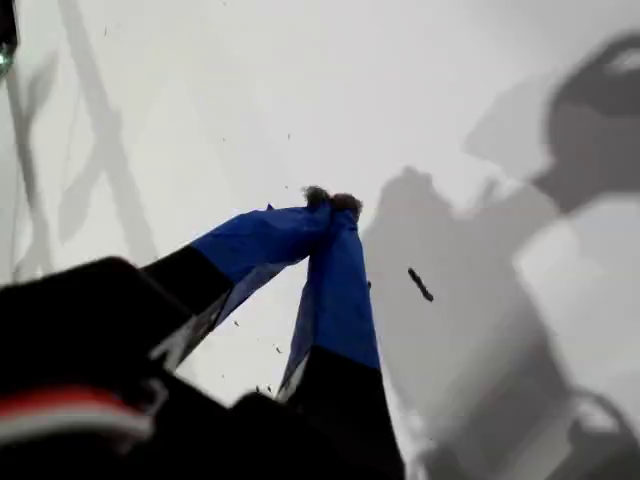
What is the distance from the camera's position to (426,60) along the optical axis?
0.681 feet

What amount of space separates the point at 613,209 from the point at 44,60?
47.2 cm

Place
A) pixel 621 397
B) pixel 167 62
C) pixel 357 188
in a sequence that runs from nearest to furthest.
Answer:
pixel 621 397
pixel 357 188
pixel 167 62

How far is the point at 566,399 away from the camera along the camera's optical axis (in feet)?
0.557

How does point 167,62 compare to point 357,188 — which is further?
point 167,62

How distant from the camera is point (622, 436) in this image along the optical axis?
0.524ft

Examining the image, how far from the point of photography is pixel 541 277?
6.95 inches

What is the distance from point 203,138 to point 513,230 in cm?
19.1

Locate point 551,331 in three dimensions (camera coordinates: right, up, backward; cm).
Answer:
(8.2, -3.2, -17.4)

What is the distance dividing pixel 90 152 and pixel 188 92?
12.5 centimetres

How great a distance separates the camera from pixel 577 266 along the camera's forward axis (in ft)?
0.556

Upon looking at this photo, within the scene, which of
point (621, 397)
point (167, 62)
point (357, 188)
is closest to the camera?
point (621, 397)

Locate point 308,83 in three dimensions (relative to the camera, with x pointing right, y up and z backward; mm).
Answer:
(-4, 78, -246)

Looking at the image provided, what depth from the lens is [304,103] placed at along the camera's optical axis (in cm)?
24.7

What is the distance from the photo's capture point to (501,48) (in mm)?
190

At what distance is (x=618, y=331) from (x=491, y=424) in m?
0.057

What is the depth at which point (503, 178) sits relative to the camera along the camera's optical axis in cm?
18.5

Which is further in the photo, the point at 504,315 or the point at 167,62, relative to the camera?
the point at 167,62

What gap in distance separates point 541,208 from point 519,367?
0.058 m

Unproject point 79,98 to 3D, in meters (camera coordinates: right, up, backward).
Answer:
(-0.191, 0.114, -0.398)

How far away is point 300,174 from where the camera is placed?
24.8cm

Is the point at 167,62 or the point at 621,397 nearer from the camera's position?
the point at 621,397
